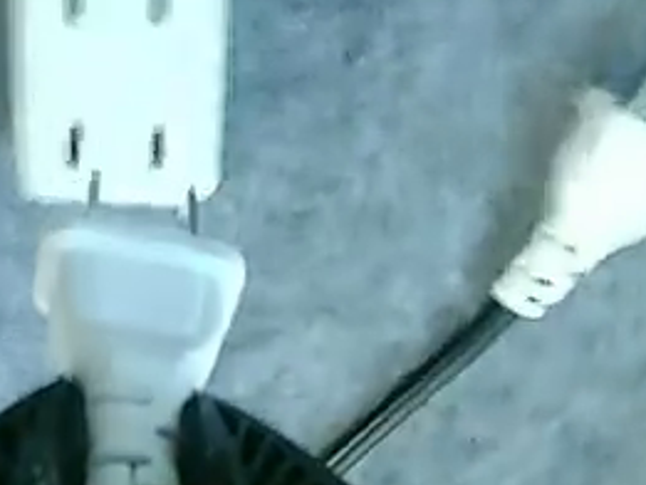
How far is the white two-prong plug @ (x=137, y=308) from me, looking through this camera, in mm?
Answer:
It's 125 millimetres away.
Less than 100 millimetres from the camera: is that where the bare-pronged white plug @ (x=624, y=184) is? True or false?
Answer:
False
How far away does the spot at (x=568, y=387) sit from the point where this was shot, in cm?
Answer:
Roughly 21.3 centimetres from the viewpoint.
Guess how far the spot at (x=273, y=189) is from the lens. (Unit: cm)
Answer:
18.8 centimetres from the camera.
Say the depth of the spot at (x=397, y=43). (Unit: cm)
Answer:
Somewhere near 18.1 centimetres.
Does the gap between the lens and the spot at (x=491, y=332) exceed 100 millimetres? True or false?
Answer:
True
